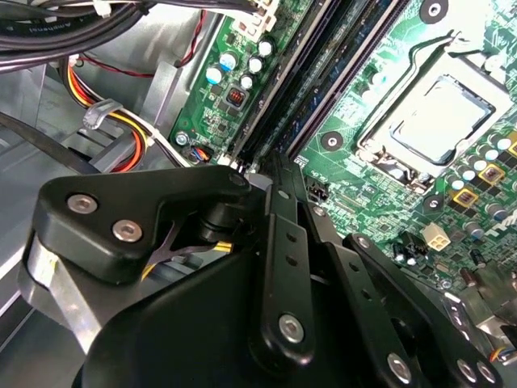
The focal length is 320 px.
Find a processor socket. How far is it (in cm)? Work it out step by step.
Location: (442, 105)
Endpoints: (393, 87), (476, 141)
Size in pixels = √((476 - 393)² + (141 - 87)²) = 99 px
Physical size ≈ 5.2 cm
Depth = focal length × physical size / size in pixels = 320 × 5.2 / 99 = 16.8 cm
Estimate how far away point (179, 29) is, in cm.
16.9
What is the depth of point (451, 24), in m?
0.14
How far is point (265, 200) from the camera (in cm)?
11.8
